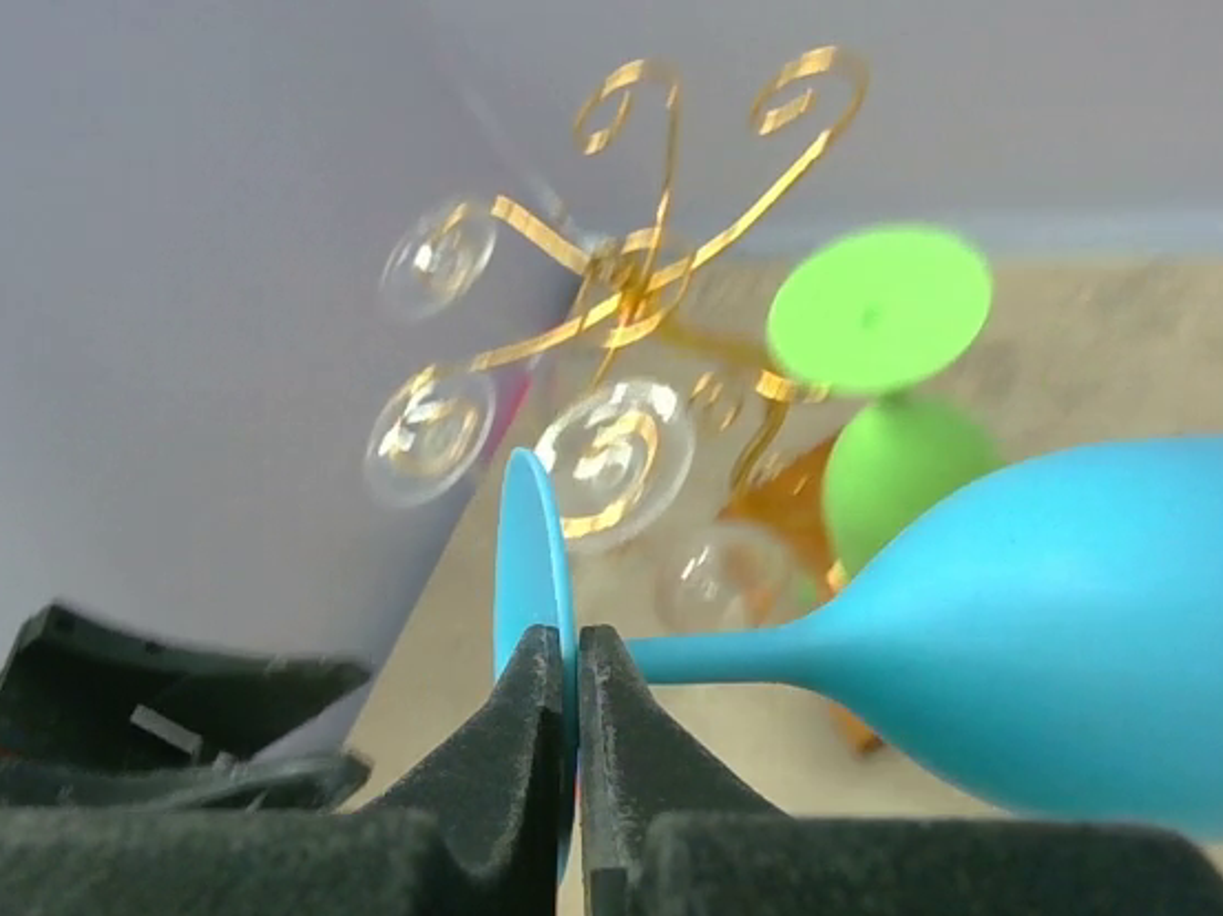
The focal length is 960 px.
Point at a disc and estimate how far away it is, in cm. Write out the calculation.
Location: (879, 304)
Endpoints: (771, 348), (989, 275)
Size in pixels = sqrt((989 - 771)^2 + (348 - 275)^2) = 230 px
True size: about 7.7 cm
Distance = focal length * true size / size in pixels = 960 * 7.7 / 230 = 32.1 cm
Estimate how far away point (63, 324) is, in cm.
64.5
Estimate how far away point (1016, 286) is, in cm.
70.6
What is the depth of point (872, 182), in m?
0.751
